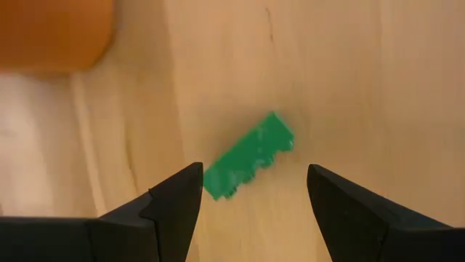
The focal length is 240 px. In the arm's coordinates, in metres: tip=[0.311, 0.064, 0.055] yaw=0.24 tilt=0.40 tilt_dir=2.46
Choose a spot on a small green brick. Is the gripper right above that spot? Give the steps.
Small green brick: pixel (248, 154)
Where the gripper would land: (268, 159)
Error right in the image ≈ -0.014 m
Error up in the image ≈ 0.002 m
Image right, in the arm's axes = (cos(yaw), sin(yaw)) = (cos(0.24), sin(0.24)) = (0.971, 0.238)
Image up, in the arm's axes = (-sin(yaw), cos(yaw)) = (-0.238, 0.971)
Move = error right × image right + error up × image up = -0.014 × (0.971, 0.238) + 0.002 × (-0.238, 0.971) = (-0.014, -0.001) m
Goal = tip + move = (0.311, 0.064) + (-0.014, -0.001) = (0.297, 0.063) m
Length of the move = √((-0.014)² + (-0.001)²) = 0.014 m
Lined up (within 0.02 m)? 0.014 < 0.02, so yes
